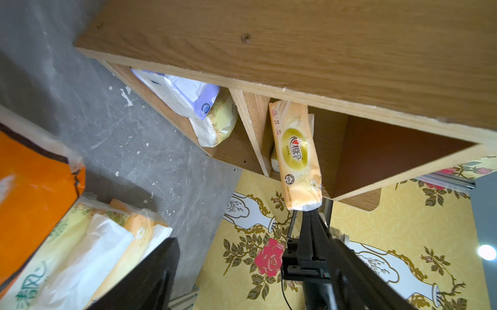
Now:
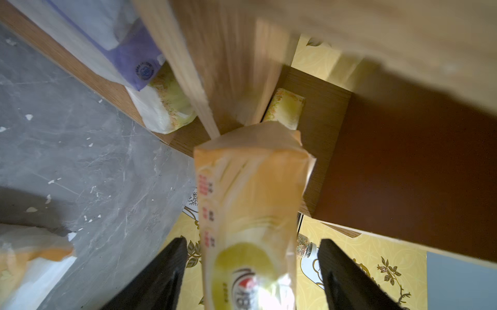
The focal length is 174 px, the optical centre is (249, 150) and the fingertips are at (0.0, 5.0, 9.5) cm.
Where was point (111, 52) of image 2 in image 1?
[194, 102]
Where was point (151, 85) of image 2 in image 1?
[207, 115]
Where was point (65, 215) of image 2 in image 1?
[158, 208]
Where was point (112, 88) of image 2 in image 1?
[183, 122]
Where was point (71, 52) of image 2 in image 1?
[170, 106]
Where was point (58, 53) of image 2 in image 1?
[163, 108]
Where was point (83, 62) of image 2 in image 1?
[173, 110]
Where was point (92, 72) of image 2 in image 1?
[175, 114]
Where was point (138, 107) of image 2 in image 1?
[196, 131]
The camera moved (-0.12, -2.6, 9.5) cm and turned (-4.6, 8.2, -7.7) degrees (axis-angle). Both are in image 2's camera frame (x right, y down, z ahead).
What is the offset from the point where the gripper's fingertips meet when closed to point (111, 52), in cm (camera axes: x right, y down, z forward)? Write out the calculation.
Same point in image 1: (194, 102)
Lens distortion: small
Without the rotation = (194, 102) rotated by (4.6, -8.2, 7.7) degrees = (172, 74)
Parallax in x = 172 − 111 = 61 px
Pixels from centre = 172 − 249 = -77 px
Depth = (focal length × move right − pixels from centre × move ahead) / parallax = (174 × (-0.12) − (-77) × 9.5) / 61 = (-20.88 − (-731.5)) / 61 = 710.62 / 61 = 11.6 cm
Right of the camera ≈ -9.2 cm
Down from the camera ≈ -6.1 cm
Offset = (right, down, depth) − fingertips = (-9.2, -6.1, 11.6) − (0.0, 5.0, 9.5) = (-9.2, -11.1, 2.1) cm
Between the fingers? no
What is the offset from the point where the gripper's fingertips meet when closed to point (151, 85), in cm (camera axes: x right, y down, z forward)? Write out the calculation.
Same point in image 1: (207, 115)
Lens distortion: small
Without the rotation = (207, 115) rotated by (4.6, -8.2, 7.7) degrees = (185, 91)
Parallax in x = 185 − 151 = 34 px
Pixels from centre = 185 − 249 = -64 px
Depth = (focal length × move right − pixels from centre × move ahead) / parallax = (174 × (-0.12) − (-64) × 9.5) / 34 = (-20.88 − (-608)) / 34 = 587.12 / 34 = 17.3 cm
Right of the camera ≈ -9.8 cm
Down from the camera ≈ -6.1 cm
Offset = (right, down, depth) − fingertips = (-9.8, -6.1, 17.3) − (0.0, 5.0, 9.5) = (-9.8, -11.1, 7.8) cm
Between the fingers? no
